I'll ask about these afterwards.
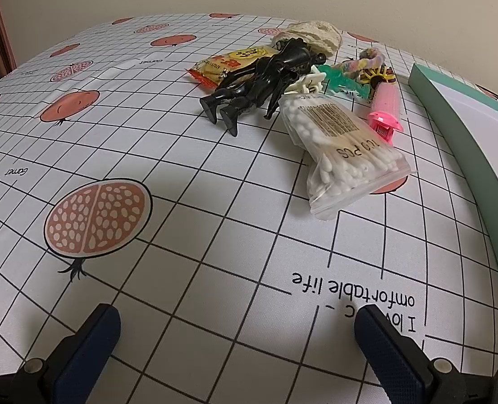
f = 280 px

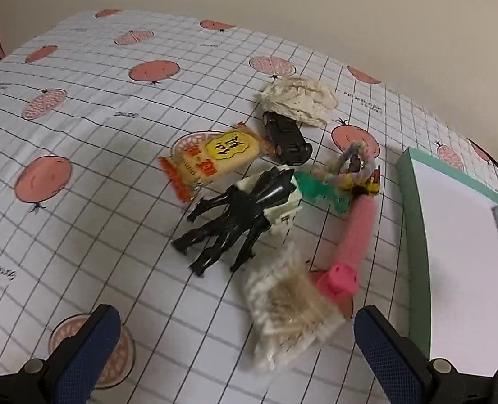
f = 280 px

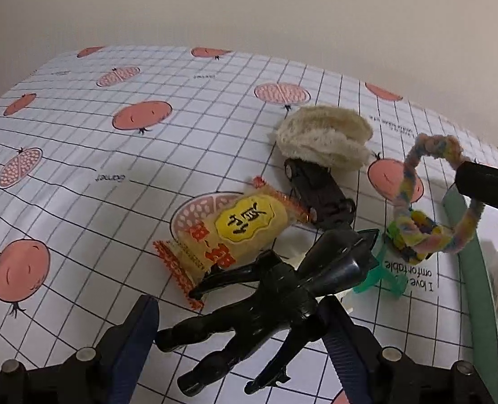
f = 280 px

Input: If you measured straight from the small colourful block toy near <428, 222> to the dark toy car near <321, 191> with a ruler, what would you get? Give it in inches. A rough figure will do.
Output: 4
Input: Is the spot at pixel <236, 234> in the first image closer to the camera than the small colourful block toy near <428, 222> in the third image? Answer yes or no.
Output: yes
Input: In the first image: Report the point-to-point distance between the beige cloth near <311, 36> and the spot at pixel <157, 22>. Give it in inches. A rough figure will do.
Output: 16
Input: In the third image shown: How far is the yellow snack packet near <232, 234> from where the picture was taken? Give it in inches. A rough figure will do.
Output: 7
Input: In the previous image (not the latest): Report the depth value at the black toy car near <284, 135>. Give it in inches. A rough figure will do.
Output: 11
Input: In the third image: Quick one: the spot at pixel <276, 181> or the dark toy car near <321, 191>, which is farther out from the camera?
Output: spot at pixel <276, 181>
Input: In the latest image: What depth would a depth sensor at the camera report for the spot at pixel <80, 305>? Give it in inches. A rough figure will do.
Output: 6
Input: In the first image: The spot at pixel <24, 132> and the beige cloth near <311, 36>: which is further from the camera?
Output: beige cloth near <311, 36>
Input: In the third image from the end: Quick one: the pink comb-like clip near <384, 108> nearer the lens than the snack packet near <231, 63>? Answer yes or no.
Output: yes
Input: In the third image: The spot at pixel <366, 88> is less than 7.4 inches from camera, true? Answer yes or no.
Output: no
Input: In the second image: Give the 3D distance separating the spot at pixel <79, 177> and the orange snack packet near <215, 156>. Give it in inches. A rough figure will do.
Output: 5
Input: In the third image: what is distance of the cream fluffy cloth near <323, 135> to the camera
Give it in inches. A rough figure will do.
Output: 8
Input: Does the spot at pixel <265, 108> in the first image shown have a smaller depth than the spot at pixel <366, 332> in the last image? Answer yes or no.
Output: no
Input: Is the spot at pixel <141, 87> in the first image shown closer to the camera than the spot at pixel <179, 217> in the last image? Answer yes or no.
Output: no
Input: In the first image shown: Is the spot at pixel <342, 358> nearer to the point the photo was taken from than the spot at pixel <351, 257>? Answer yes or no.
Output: yes
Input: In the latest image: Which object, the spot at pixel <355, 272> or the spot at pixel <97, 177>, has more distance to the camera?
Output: spot at pixel <97, 177>
